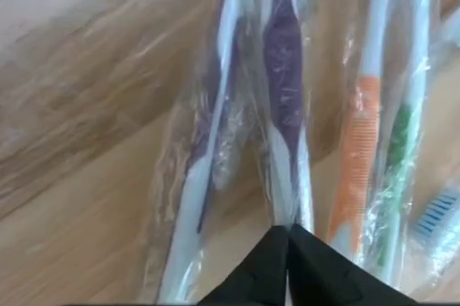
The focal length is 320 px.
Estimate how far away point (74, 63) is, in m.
0.081
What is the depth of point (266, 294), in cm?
6.1
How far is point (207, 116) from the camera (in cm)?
9.3
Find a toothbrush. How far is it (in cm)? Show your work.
Pixel: (359, 144)
Endpoints: (344, 126), (378, 131)
Size in pixels = √((378 − 344)² + (131 − 126)²) = 34 px
Actual size ≈ 1.2 cm
Distance = focal length × actual size / size in pixels = 320 × 1.2 / 34 = 11.3 cm
